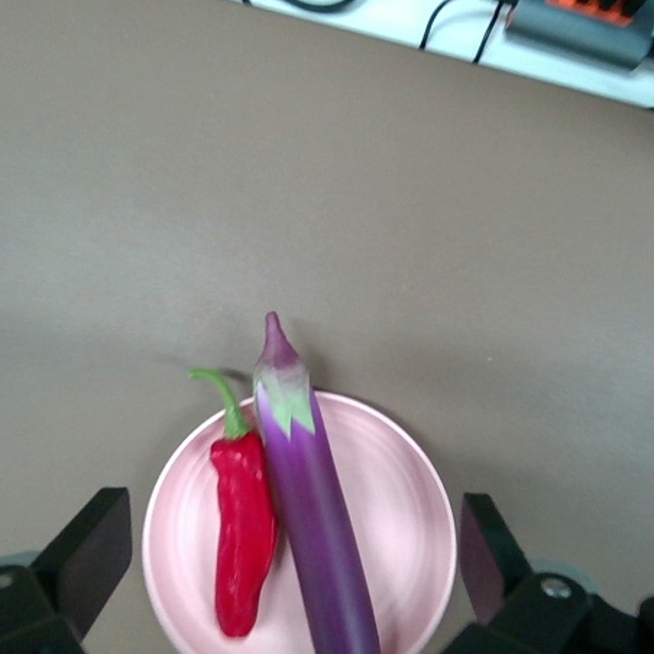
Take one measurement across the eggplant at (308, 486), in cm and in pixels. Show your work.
Real size ≈ 3.9 cm
Opposite edges: (274, 496), (337, 479)
Size in pixels = √((337 − 274)² + (496 − 479)²) = 65 px
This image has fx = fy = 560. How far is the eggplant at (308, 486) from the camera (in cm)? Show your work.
Distance = focal length × real size / size in pixels = 560 × 3.9 / 65 = 33.6 cm
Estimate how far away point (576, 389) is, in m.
0.380
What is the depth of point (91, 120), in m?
0.392
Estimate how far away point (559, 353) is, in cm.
38.1
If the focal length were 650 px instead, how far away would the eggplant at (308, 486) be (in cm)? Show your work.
Distance = focal length × real size / size in pixels = 650 × 3.9 / 65 = 39.0 cm
